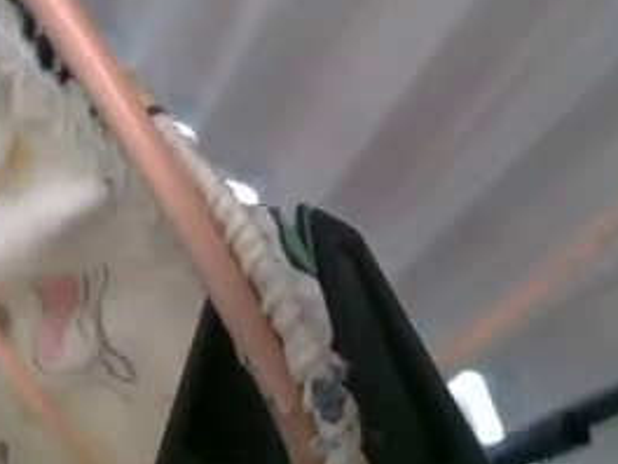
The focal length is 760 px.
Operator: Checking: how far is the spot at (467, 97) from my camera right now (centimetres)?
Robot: About 106.9 cm.
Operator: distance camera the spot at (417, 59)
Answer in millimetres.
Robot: About 1073 mm.
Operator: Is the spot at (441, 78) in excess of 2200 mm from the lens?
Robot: No.
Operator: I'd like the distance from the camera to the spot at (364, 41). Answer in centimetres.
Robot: About 109.9 cm.
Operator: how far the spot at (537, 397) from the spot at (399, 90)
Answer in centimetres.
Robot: About 58.0 cm.
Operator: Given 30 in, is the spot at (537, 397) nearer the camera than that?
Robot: No.
